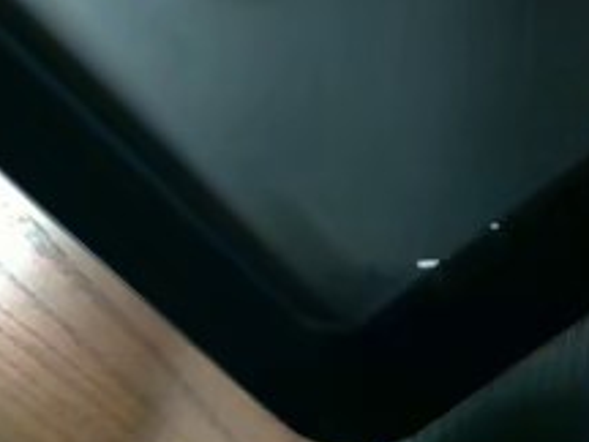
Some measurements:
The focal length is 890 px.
Prompt: The point at column 369, row 244 from the point at column 560, row 61, distance? Answer in inches.
Response: 2.8

Prompt: Checking: how far is the point at column 361, row 246 from my camera right now? Answer in inches.
Response: 10.0

Prompt: How far off is the point at column 369, row 244 from whoever took this picture? Answer in inches.
Response: 10.0

